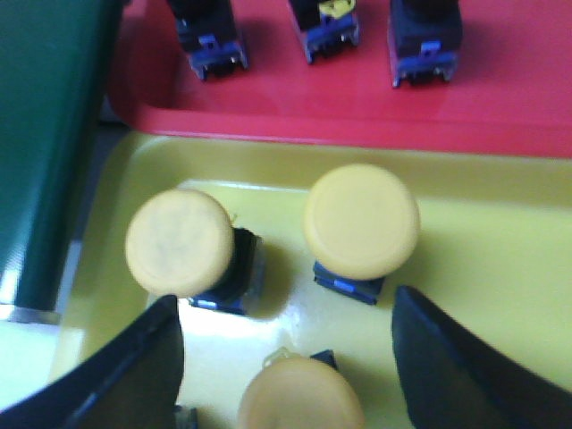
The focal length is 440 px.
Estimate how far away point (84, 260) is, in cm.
20.3
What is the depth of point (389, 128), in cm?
20.1
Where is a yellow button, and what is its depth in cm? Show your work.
Location: (362, 212)
Edge pixels: (304, 222), (419, 222)
Size in the image = 419 - 304 = 115 px
Real size ~ 3.7 cm
Depth = focal length * real size / size in the image = 440 * 3.7 / 115 = 14.2 cm
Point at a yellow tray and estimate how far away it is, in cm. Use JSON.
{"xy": [492, 258], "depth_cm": 20.9}
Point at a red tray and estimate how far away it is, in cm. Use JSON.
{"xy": [505, 103], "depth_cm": 22.8}
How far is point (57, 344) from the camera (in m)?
0.196
